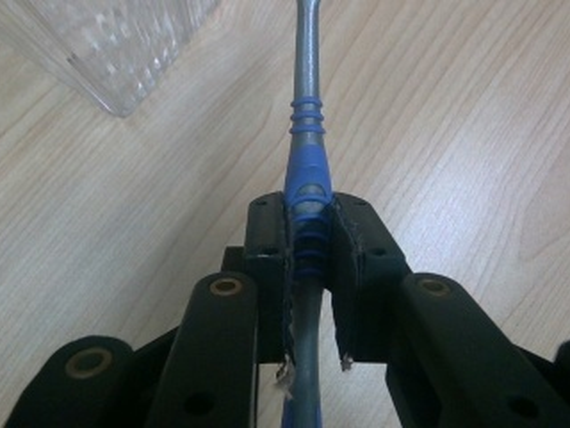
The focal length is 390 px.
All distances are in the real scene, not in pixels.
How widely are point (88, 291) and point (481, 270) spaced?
0.168 m

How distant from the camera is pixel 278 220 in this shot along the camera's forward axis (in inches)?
3.62

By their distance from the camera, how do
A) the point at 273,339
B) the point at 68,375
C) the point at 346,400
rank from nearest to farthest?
the point at 68,375 < the point at 273,339 < the point at 346,400

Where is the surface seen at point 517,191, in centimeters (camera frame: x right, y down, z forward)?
(10.5, -1.0, 17.8)

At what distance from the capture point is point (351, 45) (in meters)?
0.182

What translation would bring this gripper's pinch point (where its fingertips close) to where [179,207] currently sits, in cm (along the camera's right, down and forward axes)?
(-5.1, -0.5, 5.3)

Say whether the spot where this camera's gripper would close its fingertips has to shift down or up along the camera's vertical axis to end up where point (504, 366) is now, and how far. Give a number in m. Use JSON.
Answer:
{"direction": "down", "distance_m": 0.019}

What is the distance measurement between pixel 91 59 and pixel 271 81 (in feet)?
0.258

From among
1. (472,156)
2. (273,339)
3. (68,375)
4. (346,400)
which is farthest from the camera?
(472,156)

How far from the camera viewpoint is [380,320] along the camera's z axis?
79 millimetres

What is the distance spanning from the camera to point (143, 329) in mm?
156

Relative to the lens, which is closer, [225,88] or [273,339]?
[273,339]

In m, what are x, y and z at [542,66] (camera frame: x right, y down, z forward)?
(0.123, -0.071, 0.189)

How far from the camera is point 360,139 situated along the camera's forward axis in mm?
176

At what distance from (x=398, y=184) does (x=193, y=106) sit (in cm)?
9.8

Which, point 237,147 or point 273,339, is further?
point 237,147

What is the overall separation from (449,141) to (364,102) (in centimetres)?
4.3

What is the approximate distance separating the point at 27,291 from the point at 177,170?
0.079 m

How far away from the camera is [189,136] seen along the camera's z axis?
169 millimetres

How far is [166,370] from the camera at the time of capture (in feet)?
0.175

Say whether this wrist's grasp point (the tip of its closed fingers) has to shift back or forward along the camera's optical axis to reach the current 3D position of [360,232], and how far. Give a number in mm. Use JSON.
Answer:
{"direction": "back", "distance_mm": 26}

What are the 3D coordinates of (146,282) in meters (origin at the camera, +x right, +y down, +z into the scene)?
(-0.058, 0.029, 0.159)

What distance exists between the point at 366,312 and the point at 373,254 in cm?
1.2

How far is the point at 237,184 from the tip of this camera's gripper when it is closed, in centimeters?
6.4

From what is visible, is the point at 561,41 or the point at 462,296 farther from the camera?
the point at 561,41

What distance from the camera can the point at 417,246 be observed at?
0.558ft

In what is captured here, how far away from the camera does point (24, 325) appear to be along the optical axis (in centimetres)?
15.2
